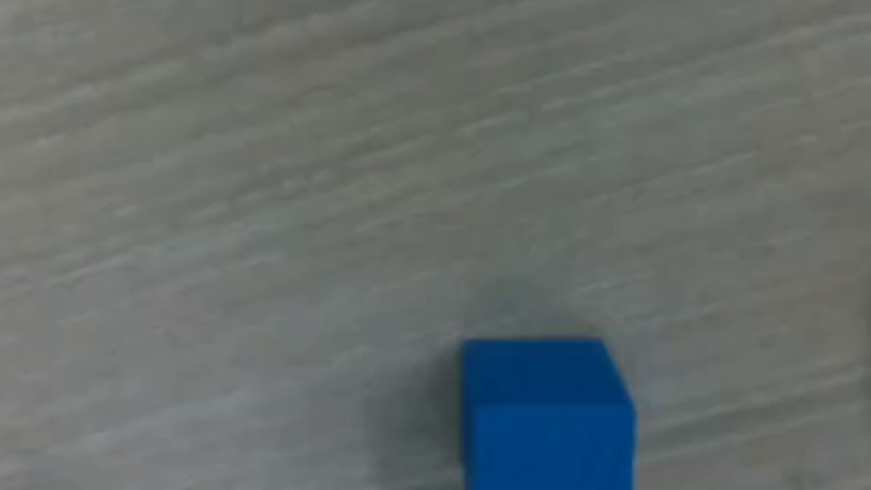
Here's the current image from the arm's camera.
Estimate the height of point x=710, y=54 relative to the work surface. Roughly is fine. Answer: 0 mm
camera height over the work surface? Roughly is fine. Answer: 192 mm
